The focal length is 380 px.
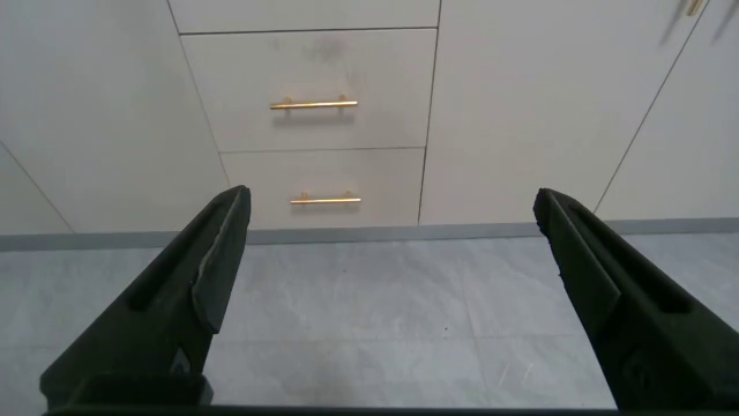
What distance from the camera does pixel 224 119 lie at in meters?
0.712

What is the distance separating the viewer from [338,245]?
984 millimetres

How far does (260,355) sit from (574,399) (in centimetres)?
65.6

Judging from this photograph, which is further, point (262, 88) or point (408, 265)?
point (408, 265)

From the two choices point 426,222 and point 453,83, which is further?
point 426,222

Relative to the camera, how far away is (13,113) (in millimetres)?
688

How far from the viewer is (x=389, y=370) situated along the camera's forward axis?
0.802 metres

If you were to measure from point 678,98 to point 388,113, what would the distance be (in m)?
0.573

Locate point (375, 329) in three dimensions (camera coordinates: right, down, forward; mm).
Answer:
(18, 285, 856)

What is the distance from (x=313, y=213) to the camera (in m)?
0.917

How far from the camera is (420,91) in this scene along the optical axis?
27.38 inches

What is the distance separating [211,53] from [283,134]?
7.53 inches

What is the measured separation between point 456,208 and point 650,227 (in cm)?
55.7

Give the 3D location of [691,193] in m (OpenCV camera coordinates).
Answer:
(0.805, -0.030, 0.921)

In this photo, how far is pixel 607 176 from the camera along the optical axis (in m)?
0.880

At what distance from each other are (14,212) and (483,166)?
3.635 feet

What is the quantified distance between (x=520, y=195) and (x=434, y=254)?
256 millimetres

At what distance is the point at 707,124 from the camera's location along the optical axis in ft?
2.538

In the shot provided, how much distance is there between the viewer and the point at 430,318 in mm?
872

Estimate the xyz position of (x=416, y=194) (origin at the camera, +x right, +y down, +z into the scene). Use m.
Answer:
(0.115, -0.026, 0.891)

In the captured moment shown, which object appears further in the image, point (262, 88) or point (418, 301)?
point (418, 301)
